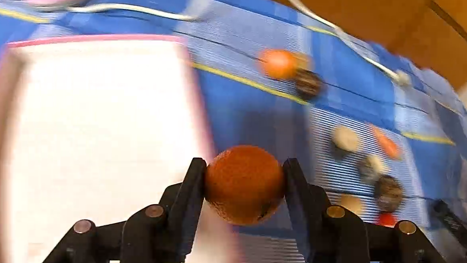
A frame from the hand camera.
Tapping the dark round fruit at pixel <309, 82> on its left side as the camera sees it: will that move the dark round fruit at pixel <309, 82> away from the carrot?
no
Cutting away the image from the bottom up, is the dark round fruit at pixel <309, 82> gone before the carrot?
no
If the robot kept only the right half of the image, would the carrot still be visible?
yes
For the dark round fruit at pixel <309, 82> to come late in a sideways sweep across the picture, which side should the sweep start on, left or right?
left
